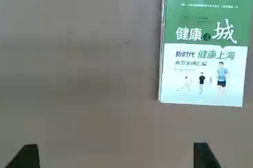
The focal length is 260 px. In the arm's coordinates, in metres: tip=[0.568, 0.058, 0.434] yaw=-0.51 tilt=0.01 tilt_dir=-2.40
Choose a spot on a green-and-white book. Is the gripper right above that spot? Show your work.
Green-and-white book: at (206, 46)
Where the gripper would land: (130, 52)
Offset right in the image ≈ 0.155 m
Offset up in the image ≈ 0.018 m
Image right, in the arm's axes = (cos(yaw), sin(yaw)) = (cos(-0.51), sin(-0.51)) = (0.873, -0.488)
Image up, in the arm's axes = (-sin(yaw), cos(yaw)) = (0.488, 0.873)
Move = offset right * image right + offset up * image up = 0.155 * (0.873, -0.488) + 0.018 * (0.488, 0.873) = (0.144, -0.060) m
New position = tip + move = (0.568, 0.058) + (0.144, -0.060) = (0.712, -0.002) m
Length of the move = sqrt(0.144^2 + (-0.060)^2) = 0.156 m
Lined up (within 0.02 m)? 0.156 >= 0.02, so no
